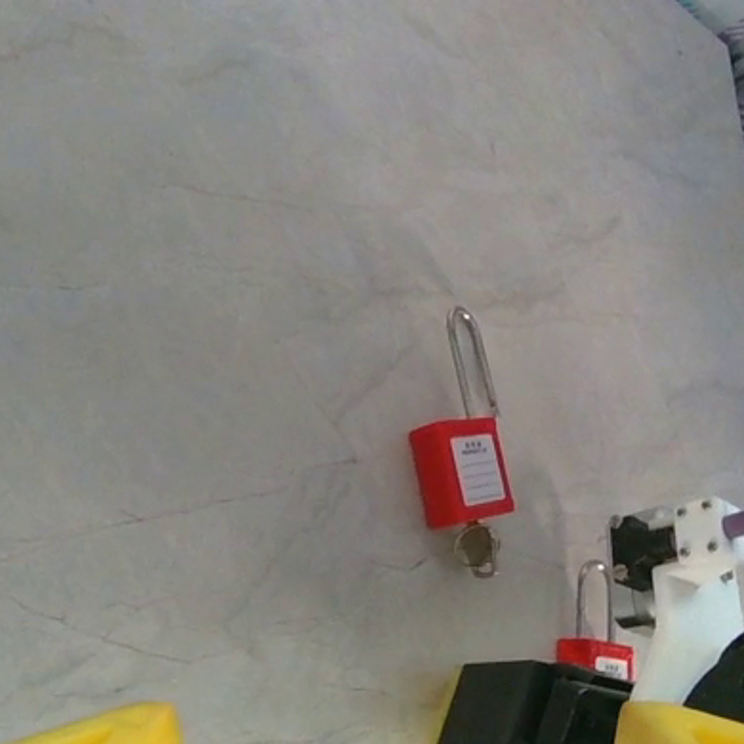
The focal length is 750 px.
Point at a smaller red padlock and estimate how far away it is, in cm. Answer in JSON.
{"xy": [456, 453], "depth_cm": 32.6}
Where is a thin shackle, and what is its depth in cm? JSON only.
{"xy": [456, 315], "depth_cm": 37.2}
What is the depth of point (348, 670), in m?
0.29
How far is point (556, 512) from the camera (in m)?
0.40
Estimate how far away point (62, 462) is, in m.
0.24
